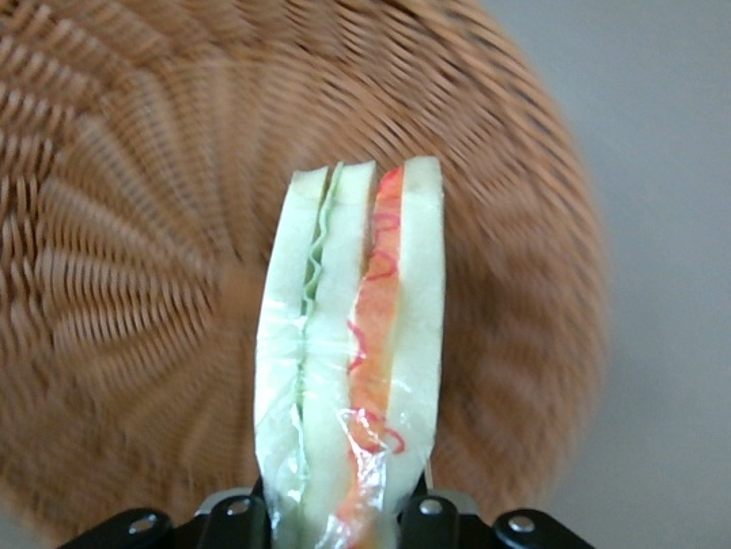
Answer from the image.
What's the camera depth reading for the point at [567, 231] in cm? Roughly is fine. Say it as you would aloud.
Nineteen centimetres.
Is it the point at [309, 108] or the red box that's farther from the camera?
Not visible.
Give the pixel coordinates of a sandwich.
[348, 371]
